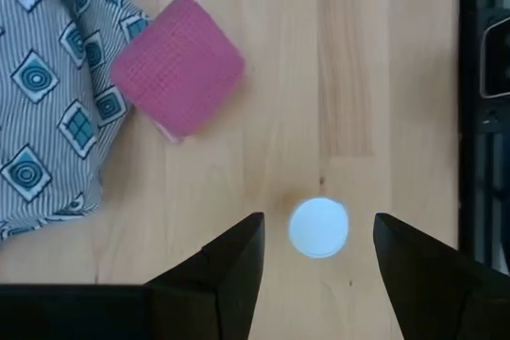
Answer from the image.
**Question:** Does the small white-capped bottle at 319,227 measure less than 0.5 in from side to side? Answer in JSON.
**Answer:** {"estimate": false}

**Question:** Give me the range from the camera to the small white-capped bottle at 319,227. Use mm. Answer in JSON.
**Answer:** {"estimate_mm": 128}

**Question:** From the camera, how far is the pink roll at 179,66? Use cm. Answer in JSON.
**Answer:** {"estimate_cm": 13.9}

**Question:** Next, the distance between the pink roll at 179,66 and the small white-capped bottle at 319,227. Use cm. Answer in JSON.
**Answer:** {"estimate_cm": 9.6}

